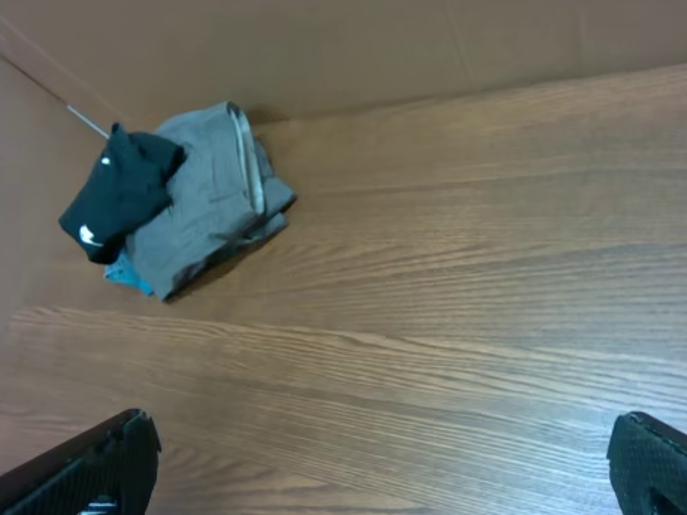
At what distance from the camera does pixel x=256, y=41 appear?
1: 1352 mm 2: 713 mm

2

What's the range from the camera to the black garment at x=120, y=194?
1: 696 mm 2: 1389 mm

1

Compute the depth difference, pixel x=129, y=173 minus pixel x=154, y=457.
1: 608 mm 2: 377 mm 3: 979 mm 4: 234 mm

1

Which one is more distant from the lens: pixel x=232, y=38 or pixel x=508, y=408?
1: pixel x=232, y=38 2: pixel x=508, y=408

1

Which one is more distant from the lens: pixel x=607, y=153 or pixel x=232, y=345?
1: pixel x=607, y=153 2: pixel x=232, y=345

2

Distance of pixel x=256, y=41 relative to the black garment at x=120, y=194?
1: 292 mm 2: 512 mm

1

